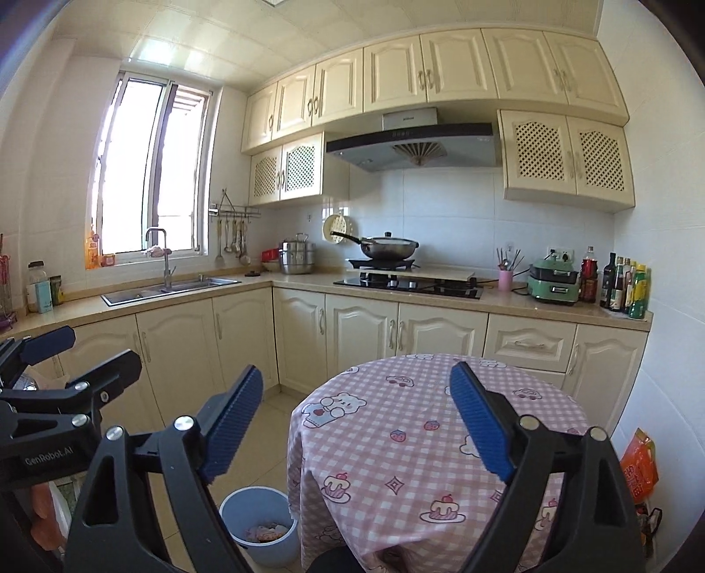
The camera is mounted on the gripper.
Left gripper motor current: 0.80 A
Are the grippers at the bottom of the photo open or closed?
They are open.
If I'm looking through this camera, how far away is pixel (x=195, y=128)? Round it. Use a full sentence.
As far as I can tell, pixel (x=195, y=128) is 1.5 m from the camera.
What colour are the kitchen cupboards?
The cupboards are cream.
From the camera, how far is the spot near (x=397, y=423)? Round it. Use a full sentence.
The camera is separated from the spot near (x=397, y=423) by 0.4 m.
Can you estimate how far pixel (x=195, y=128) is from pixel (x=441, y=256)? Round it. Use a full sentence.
The estimated distance from pixel (x=195, y=128) to pixel (x=441, y=256) is 2.1 m.
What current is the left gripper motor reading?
0.80 A
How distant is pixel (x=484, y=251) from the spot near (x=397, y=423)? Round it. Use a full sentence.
From the spot near (x=397, y=423) to pixel (x=484, y=251) it is 1.3 m.
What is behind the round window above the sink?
The window is rectangular, not round.
